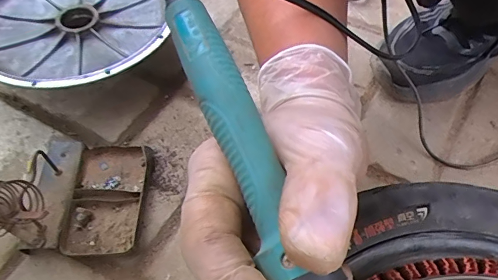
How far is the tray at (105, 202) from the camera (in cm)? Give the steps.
Edges: (118, 146), (93, 256)
Actual size ≈ 10.5 cm
Size in pixels = √((118 − 93)² + (256 − 146)²) = 113 px
Focal length ≈ 410 px
Depth = focal length × actual size / size in pixels = 410 × 10.5 / 113 = 38.1 cm
